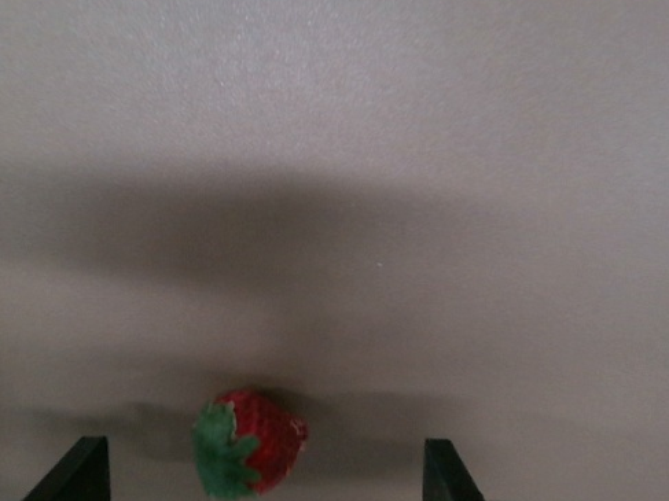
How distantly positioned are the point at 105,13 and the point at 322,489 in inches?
6.53

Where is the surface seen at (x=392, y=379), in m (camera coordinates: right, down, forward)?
(0.019, 0.043, 0.179)

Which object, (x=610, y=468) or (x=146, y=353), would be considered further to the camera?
(x=610, y=468)

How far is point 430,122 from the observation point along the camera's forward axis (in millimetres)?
162

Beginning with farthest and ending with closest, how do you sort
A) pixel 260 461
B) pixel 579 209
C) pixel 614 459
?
pixel 614 459, pixel 579 209, pixel 260 461

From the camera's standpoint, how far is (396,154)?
0.163 meters

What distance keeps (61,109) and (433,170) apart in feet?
0.365

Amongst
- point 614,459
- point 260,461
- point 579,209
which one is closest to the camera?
point 260,461

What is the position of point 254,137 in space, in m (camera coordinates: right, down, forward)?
(-0.024, -0.033, 0.156)

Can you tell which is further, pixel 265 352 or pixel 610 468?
pixel 610 468

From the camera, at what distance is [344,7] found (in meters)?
0.152

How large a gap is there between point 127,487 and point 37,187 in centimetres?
10.3

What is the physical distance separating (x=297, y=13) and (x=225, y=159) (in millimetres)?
46

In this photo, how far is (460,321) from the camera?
0.584 ft

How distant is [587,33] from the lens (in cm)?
16.3

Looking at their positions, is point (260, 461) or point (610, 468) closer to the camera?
point (260, 461)

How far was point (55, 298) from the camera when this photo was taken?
0.158 metres

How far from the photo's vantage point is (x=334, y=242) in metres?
0.166

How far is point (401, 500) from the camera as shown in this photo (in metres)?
0.190

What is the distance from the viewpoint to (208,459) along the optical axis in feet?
0.500

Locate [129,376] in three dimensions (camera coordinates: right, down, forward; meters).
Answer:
(-0.066, 0.041, 0.167)

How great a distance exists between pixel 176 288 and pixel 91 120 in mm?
56

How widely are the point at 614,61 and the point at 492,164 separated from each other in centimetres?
4.8
